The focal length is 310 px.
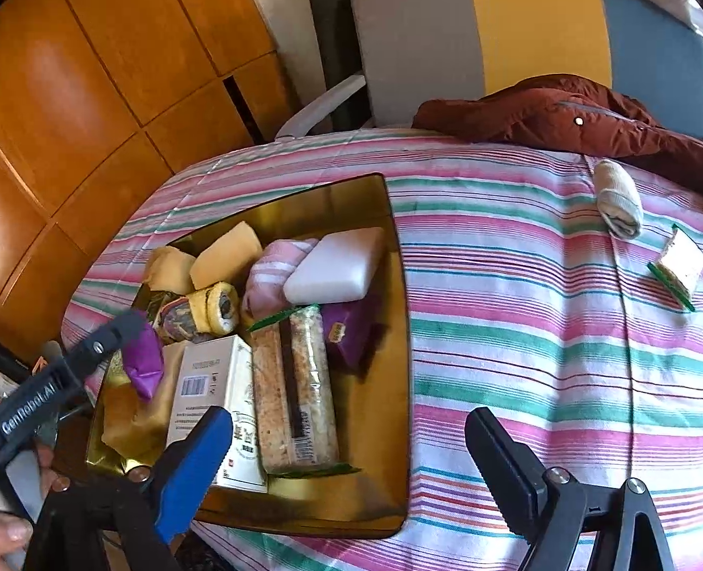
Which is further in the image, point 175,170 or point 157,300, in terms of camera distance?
point 175,170

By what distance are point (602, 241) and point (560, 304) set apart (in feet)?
0.30

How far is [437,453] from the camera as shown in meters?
0.16

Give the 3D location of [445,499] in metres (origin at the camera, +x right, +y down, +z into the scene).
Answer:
(0.053, 0.117, 0.137)

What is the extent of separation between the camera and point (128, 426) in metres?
0.17

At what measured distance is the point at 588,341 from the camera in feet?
0.56

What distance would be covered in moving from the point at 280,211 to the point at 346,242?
93 millimetres

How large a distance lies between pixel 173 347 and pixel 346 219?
199 millimetres

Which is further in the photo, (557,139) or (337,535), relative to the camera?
(557,139)

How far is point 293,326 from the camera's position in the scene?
0.19m

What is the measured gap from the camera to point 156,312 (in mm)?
273

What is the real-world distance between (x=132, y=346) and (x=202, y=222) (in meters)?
0.32

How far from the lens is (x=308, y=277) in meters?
0.21

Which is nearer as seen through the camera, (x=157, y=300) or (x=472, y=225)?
(x=472, y=225)

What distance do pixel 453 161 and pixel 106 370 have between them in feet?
1.43

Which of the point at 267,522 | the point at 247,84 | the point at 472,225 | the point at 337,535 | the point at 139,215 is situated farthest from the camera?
the point at 247,84

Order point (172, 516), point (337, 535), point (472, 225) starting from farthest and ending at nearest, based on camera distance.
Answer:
1. point (472, 225)
2. point (337, 535)
3. point (172, 516)

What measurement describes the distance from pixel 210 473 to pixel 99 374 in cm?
36.3

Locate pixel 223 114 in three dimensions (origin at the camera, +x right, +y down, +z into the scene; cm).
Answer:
(-46.4, -65.1, 96.2)

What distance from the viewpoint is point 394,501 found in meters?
0.15

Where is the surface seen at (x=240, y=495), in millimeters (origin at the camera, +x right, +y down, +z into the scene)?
(-79, 145, 171)

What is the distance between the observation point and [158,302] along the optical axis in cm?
28.6

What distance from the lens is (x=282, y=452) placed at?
160 millimetres
